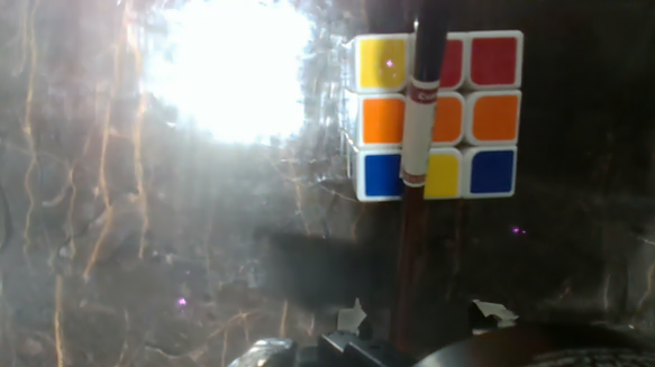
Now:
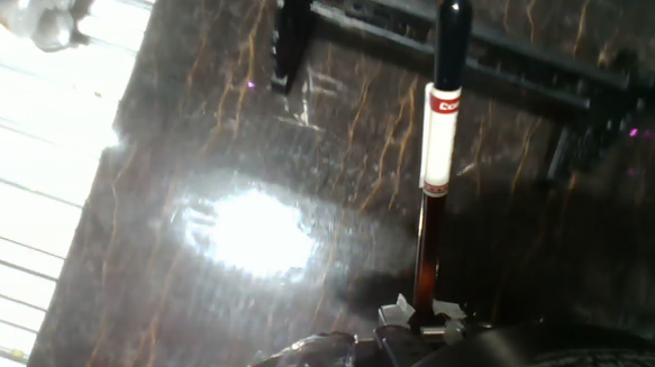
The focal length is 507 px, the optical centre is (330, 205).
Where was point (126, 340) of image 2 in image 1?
[84, 65]
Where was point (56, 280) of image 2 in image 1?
out of view
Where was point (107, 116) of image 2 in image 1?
out of view
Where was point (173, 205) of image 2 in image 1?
out of view
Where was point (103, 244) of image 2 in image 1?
out of view
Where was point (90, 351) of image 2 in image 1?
[22, 99]
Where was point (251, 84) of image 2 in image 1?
out of view
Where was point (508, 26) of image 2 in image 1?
out of view
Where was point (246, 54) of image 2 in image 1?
out of view
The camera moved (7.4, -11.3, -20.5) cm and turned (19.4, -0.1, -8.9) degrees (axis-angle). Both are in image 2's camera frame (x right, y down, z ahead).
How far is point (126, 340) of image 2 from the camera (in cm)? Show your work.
In image 1: (84, 65)
Lens distortion: small
Without the rotation = (84, 65) rotated by (-19.4, 0.1, 8.9) degrees = (107, 205)
Shift in y = 205 − 340 = -135 px
Pixels from centre = 205 − 205 = 0 px
Depth = (focal length × move down − pixels from centre × move ahead) / shift = (507 × (-11.3) − 0 × (-20.5)) / (-135) = (-5729.1 − 0) / (-135) = -5729.1 / (-135) = 42.4 cm
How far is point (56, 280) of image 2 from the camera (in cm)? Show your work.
In image 1: out of view, so can't triangulate
Depth ≈ 43.2 cm
